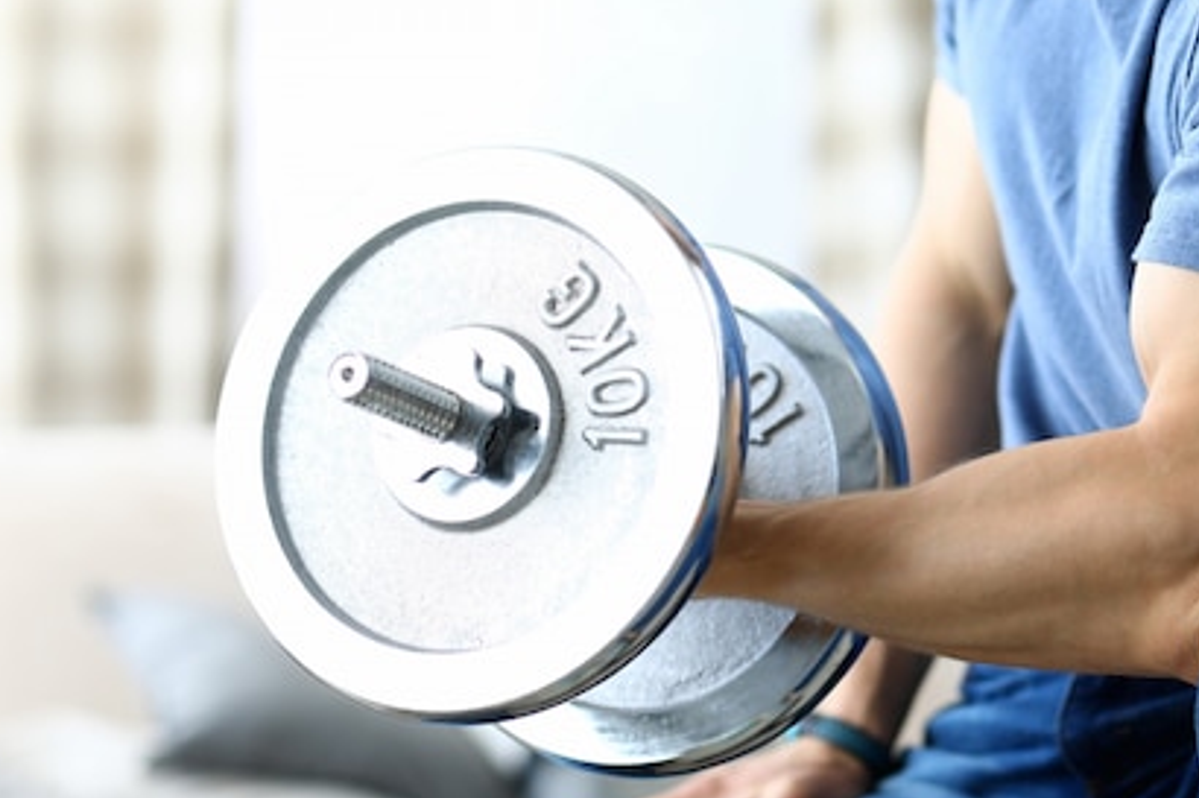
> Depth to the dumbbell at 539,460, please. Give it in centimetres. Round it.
About 135 centimetres from the camera.
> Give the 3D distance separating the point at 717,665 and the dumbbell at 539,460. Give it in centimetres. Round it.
Looks like 14 centimetres.
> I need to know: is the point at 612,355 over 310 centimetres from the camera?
no
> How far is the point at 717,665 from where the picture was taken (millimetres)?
It's roughly 1438 millimetres from the lens.
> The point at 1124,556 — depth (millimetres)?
About 1299 millimetres.
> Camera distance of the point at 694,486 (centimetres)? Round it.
Close to 129 centimetres.
